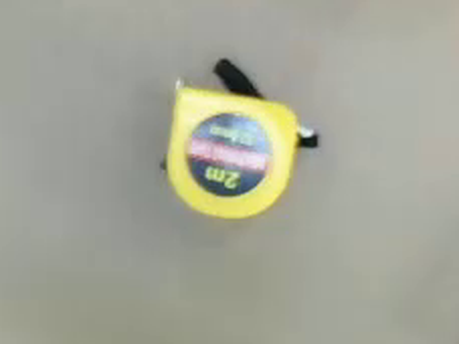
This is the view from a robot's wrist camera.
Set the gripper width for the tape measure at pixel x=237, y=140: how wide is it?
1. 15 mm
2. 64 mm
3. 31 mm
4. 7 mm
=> 2
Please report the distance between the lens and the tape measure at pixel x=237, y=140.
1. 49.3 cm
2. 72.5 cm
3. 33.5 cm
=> 3
